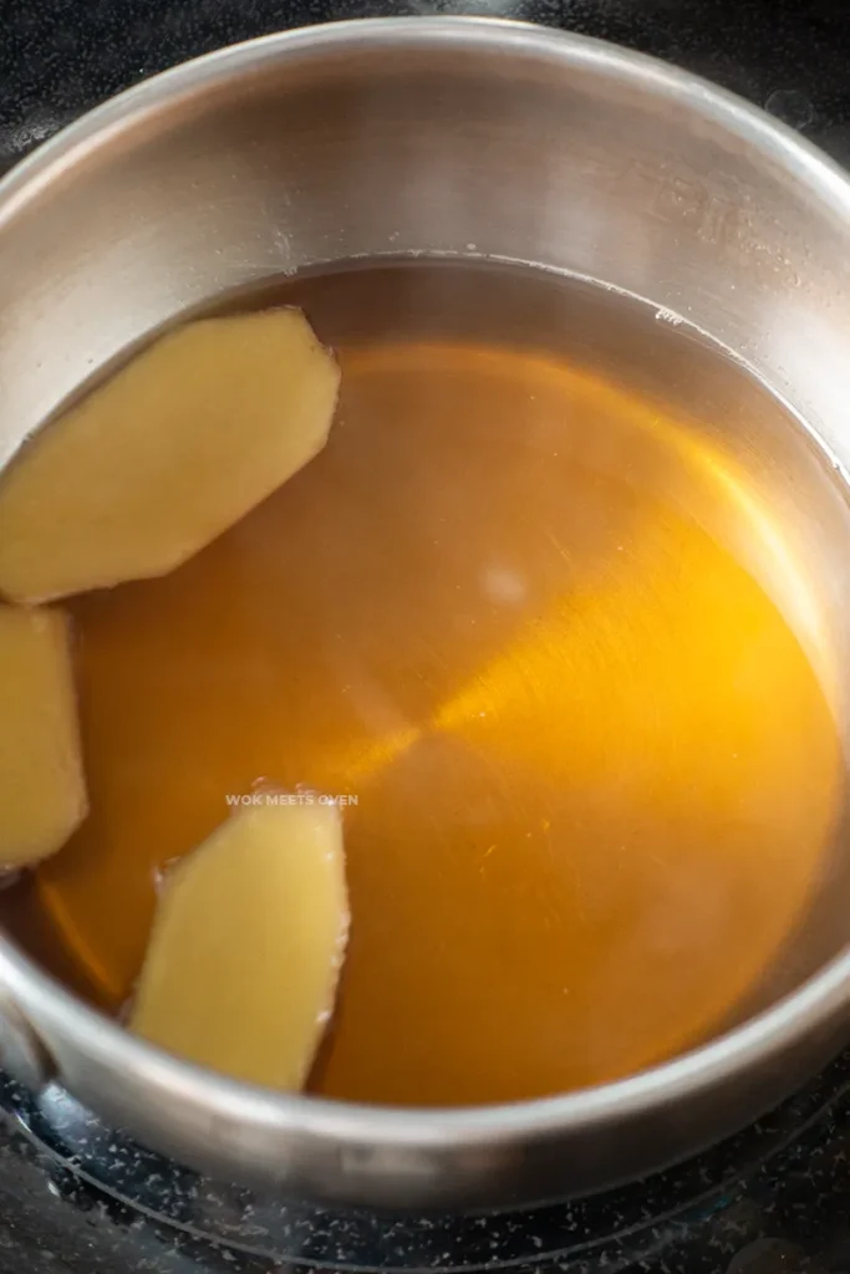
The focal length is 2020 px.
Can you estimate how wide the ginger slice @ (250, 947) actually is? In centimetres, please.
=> 3cm
